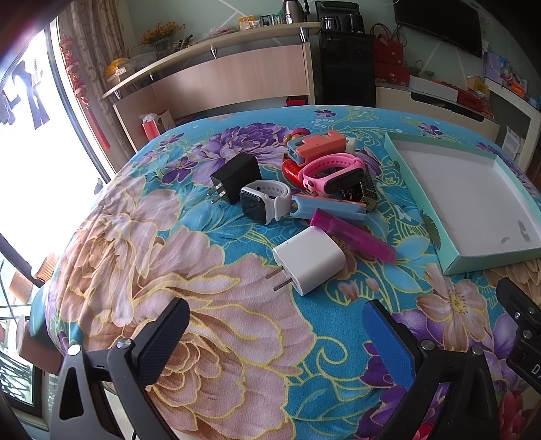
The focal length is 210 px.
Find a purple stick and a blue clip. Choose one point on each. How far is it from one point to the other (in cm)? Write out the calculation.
Purple stick: pixel (353, 236), depth ≈ 15.8 cm
Blue clip: pixel (338, 208), depth ≈ 17.0 cm
Difference in the image plane ≈ 2.5 cm
Depth difference = 17.0 - 15.8 = 1.2 cm
Distance = √(difference in the image plane² + depth difference²) = √(2.5² + 1.2²) = 2.8 cm
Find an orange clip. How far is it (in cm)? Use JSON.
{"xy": [319, 145], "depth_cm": 21.7}
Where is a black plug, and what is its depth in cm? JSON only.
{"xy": [237, 178], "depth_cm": 22.3}
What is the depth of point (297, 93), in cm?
120.3
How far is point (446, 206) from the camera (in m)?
0.186
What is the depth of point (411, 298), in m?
0.137
